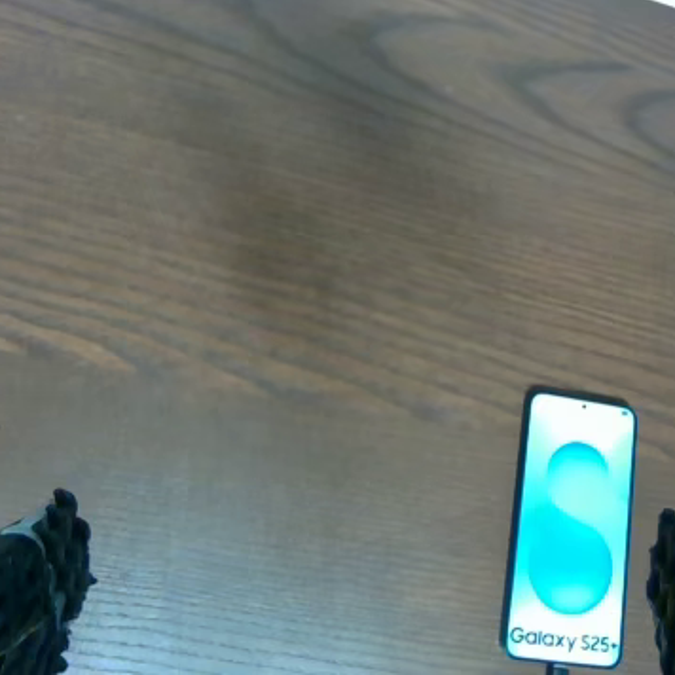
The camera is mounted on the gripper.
You're trying to reach the phone at (569, 543). Move left or right? Answer in JSON. -> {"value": "right"}
How far is the phone at (569, 543) beyond where the jaws currently end, along the gripper axis in centimeters? Answer in JSON. -> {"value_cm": 21.1}
